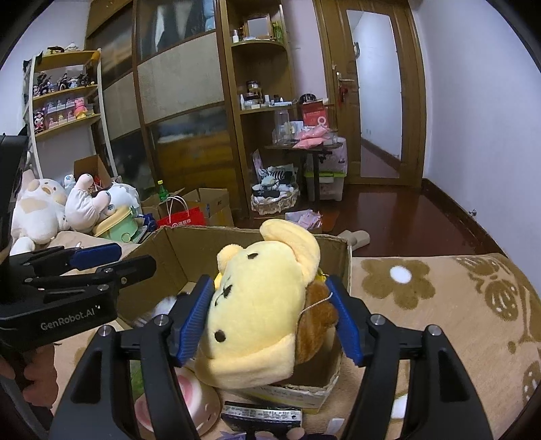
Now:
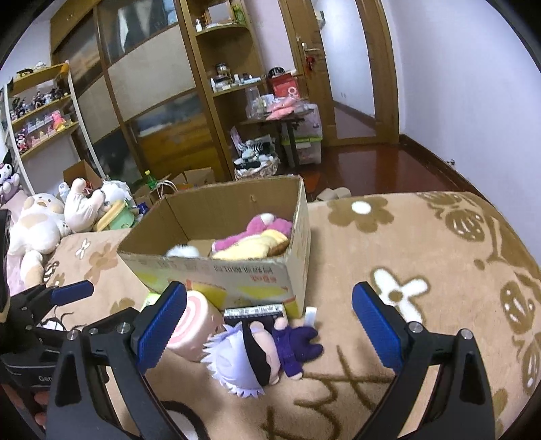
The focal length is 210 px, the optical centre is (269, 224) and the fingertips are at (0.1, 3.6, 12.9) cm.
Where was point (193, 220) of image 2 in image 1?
[196, 260]
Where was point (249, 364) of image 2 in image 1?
out of view
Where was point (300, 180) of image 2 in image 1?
[346, 247]
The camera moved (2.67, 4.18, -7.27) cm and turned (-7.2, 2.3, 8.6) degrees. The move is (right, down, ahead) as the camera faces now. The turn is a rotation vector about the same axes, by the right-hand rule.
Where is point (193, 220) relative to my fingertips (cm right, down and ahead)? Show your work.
Match in image 1: (196, 260)
Lens distortion: too large to triangulate
Depth by eye ≈ 35.5 cm
Right of the camera ≈ -13.6 cm
Down from the camera ≈ -0.8 cm
From the fingertips = (right, down, depth) − fingertips = (-13.6, -0.8, 35.5) − (0.1, 3.6, 12.9) = (-13.7, -4.4, 22.6) cm
Between the fingers? no
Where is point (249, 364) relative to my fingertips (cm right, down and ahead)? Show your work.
Match in image 1: out of view, so can't triangulate
Depth by eye ≈ 15.7 cm
Right of the camera ≈ -1.8 cm
Down from the camera ≈ 12.5 cm
From the fingertips = (right, down, depth) − fingertips = (-1.8, 12.5, 15.7) − (0.1, 3.6, 12.9) = (-1.9, 8.9, 2.8) cm
Between the fingers? no
